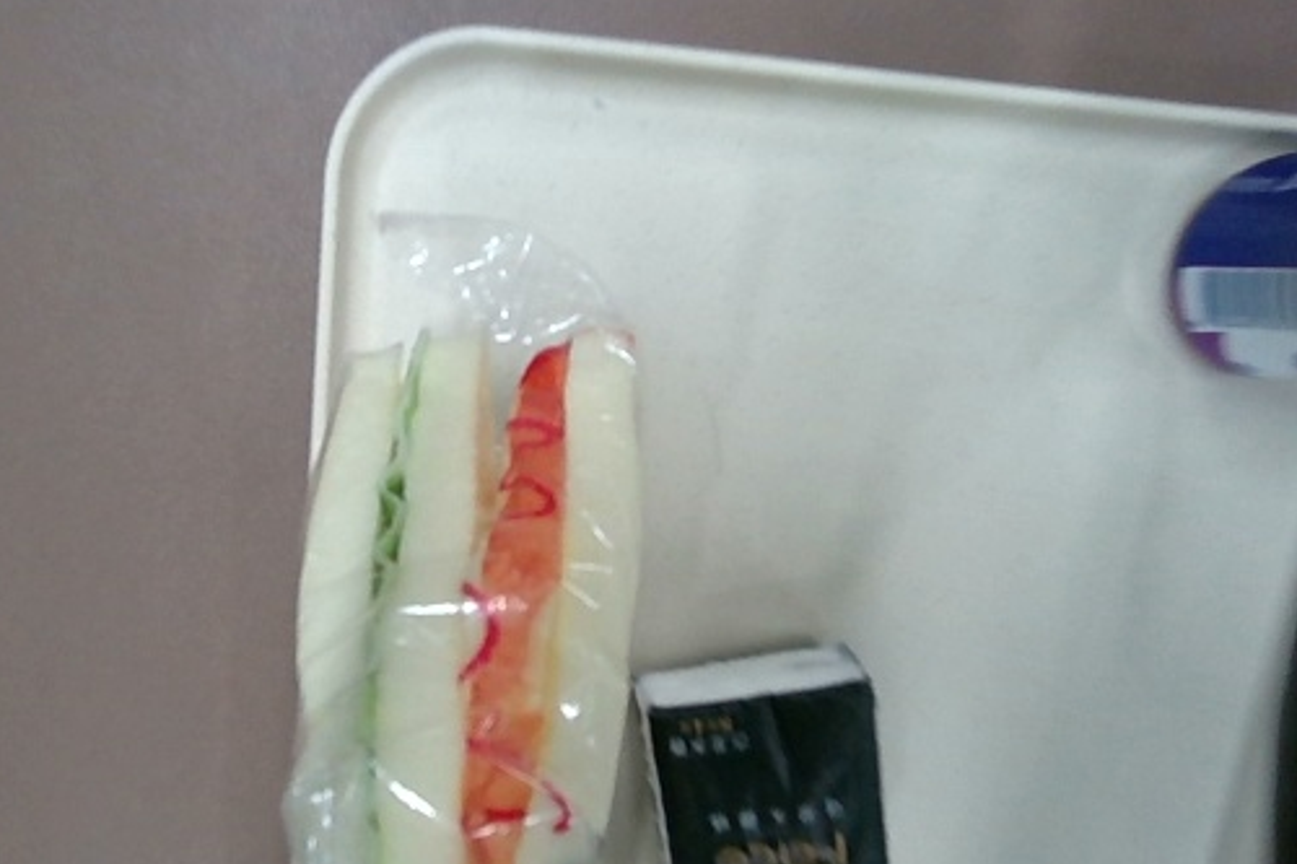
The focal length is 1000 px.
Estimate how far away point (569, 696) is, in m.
0.135
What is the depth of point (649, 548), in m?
0.245
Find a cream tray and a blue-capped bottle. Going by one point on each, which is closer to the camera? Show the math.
Cream tray: at (901, 361), depth: about 23.7 cm
Blue-capped bottle: at (1264, 258), depth: about 20.3 cm
Depths: 20.3 < 23.7
Closer: blue-capped bottle
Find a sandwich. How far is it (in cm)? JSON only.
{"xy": [473, 621], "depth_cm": 13.7}
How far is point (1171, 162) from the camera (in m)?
0.228
